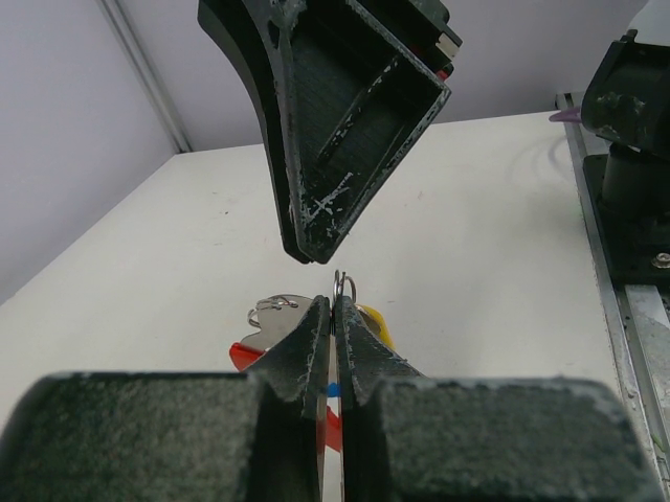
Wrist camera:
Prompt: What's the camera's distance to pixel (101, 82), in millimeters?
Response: 711mm, roughly.

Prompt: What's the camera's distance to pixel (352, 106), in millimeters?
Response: 154mm, roughly.

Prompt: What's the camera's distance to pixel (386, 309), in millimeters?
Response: 371mm, roughly.

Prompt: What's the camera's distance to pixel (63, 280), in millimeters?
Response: 557mm, roughly.

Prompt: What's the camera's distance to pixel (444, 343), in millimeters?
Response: 327mm, roughly.

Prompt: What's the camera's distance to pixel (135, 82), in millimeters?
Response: 777mm, roughly.

